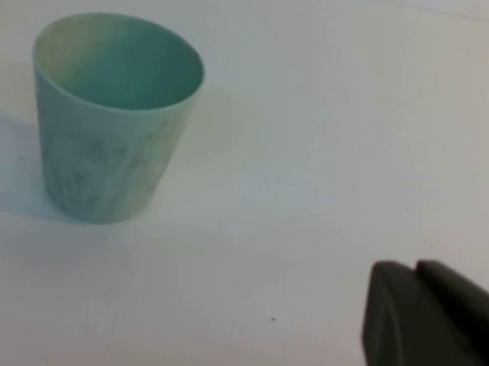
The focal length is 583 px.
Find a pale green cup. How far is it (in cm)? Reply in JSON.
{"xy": [114, 115], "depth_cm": 24.0}
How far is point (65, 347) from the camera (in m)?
0.254
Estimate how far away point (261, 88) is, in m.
0.438
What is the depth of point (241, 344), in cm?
27.2
